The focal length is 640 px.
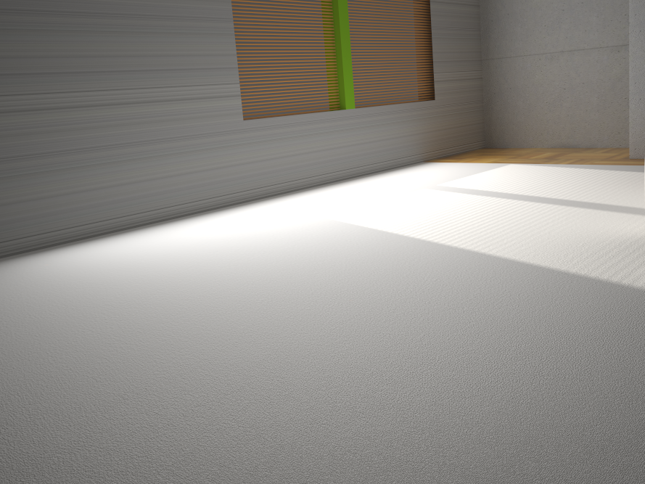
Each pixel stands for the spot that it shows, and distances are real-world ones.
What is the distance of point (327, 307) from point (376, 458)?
108 cm

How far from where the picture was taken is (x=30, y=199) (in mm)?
4011

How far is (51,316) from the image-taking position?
8.90 feet

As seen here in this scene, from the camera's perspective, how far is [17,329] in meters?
2.60

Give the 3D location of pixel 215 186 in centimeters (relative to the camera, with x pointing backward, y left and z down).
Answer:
(-503, 84, -43)

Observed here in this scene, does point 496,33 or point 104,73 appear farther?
point 496,33

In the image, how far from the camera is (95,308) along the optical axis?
9.12ft

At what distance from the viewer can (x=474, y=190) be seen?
493 centimetres

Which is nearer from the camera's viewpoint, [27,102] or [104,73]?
[27,102]

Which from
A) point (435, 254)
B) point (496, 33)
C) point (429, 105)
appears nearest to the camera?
point (435, 254)

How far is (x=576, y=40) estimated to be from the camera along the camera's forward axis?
695cm

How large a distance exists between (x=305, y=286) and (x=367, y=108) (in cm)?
380

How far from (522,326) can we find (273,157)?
11.8 feet

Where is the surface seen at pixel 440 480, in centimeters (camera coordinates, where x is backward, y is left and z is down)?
(-138, -25, 50)

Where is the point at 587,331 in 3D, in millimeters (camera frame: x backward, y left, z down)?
(-2079, -858, 288)

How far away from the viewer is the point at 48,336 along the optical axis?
2479mm

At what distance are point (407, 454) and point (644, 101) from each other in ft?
17.6

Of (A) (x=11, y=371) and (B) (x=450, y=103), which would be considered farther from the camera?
(B) (x=450, y=103)

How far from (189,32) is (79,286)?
93.3 inches

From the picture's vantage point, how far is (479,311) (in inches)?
92.1

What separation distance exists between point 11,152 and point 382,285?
2.53m

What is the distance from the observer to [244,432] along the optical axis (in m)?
1.65

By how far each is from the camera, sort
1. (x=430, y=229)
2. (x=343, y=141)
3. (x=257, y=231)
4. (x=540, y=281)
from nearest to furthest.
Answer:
(x=540, y=281) < (x=430, y=229) < (x=257, y=231) < (x=343, y=141)
